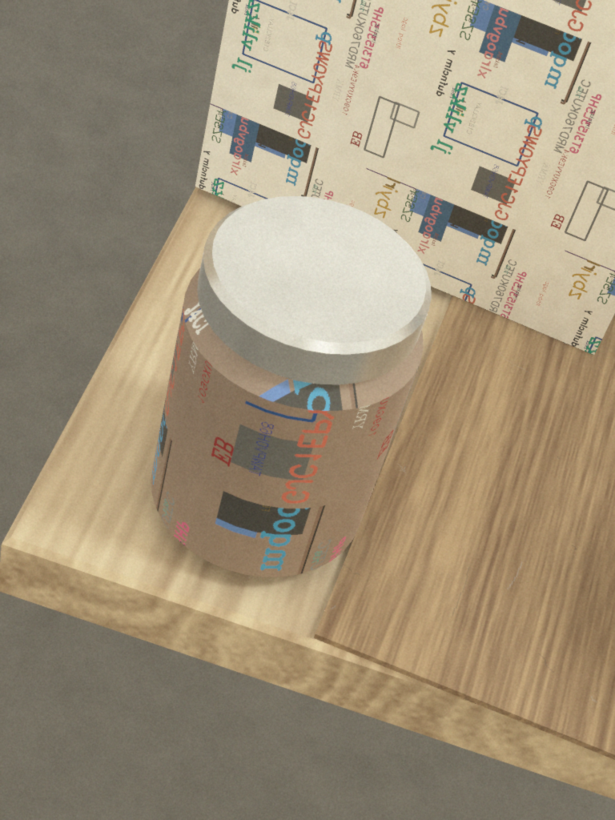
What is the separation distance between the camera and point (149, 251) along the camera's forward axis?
1.837m

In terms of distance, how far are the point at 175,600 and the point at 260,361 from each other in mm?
93

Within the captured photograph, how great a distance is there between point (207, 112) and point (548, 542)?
1.724 metres

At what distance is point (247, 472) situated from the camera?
37.2cm

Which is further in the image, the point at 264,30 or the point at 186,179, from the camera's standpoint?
the point at 186,179

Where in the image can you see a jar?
[287, 383]

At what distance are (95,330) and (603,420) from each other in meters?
1.284

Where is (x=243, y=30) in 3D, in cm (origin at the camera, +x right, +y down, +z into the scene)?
(-2.2, -13.2, 47.9)

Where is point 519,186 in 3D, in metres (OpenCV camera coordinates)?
(0.074, -0.077, 0.477)

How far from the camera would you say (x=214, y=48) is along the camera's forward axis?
7.230ft

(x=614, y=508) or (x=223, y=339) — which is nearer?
(x=223, y=339)

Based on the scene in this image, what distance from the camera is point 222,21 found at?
226.4 centimetres

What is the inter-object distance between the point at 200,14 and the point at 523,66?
6.273 ft

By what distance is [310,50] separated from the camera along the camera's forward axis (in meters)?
0.474

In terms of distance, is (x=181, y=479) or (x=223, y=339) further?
(x=181, y=479)

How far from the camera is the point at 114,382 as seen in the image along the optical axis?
0.456 metres

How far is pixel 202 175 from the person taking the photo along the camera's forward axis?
0.527 metres

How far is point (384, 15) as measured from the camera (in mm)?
455
